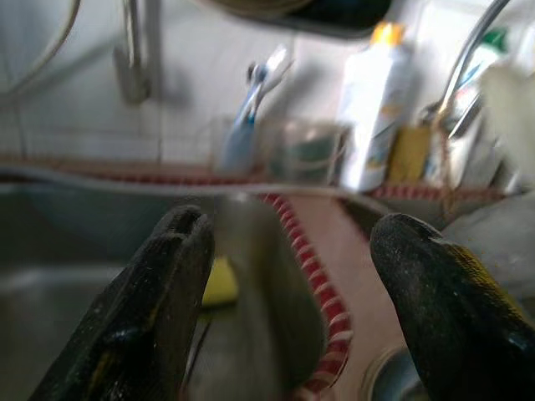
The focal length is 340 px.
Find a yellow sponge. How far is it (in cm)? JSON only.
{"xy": [221, 286], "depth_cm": 47.1}
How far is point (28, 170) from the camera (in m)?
0.418
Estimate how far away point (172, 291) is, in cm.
6.6
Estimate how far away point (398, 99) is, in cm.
46.2
